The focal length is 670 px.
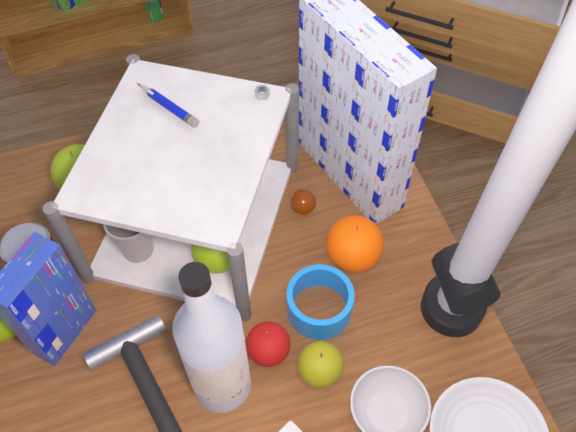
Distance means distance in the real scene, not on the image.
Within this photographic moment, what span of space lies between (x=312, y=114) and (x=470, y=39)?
784 mm

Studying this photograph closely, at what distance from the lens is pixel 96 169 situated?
86.1cm

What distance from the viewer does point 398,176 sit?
953 millimetres

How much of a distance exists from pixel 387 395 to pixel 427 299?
14.1 cm

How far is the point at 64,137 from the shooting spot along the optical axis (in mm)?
2078

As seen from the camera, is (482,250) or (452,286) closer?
(482,250)

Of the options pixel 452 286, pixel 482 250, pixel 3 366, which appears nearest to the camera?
pixel 482 250

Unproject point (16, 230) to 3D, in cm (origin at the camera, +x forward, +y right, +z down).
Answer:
(88.3, -35.7, 1.8)

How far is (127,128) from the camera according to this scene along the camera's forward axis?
2.950 ft

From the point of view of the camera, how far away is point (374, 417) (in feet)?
2.825

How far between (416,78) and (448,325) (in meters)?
0.334

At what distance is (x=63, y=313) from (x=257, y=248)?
0.285 m

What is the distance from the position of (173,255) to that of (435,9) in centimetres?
97.8

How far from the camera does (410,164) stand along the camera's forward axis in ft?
3.109

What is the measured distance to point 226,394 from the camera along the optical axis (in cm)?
81.9

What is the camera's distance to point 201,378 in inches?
30.30

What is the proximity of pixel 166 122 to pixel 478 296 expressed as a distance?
1.523 feet

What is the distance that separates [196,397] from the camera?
875 millimetres

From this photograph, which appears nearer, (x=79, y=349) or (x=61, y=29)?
(x=79, y=349)

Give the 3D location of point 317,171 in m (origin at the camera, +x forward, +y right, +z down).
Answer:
(1.085, 0.048, -0.072)

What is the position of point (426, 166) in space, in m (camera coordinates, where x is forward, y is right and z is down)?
(2.002, 0.413, -0.147)

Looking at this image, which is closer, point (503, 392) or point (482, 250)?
point (482, 250)

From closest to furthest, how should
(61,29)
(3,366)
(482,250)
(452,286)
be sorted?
(482,250)
(452,286)
(3,366)
(61,29)
